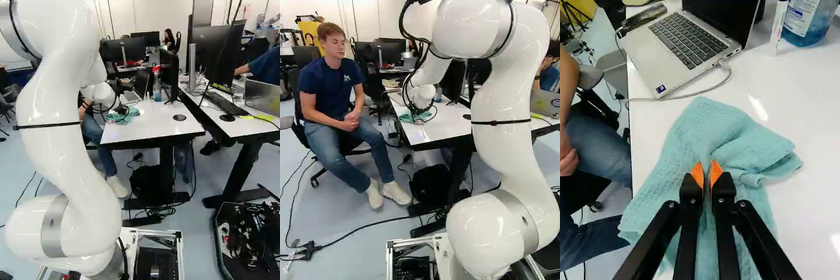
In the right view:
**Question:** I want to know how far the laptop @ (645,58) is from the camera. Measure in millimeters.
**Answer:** Estimated at 362 mm.

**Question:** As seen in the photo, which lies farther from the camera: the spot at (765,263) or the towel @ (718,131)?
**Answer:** Farther: the towel @ (718,131)

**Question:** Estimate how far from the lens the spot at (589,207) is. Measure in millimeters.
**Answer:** 1016 mm or so.

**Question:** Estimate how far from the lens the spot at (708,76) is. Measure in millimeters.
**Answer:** Somewhere near 299 mm.

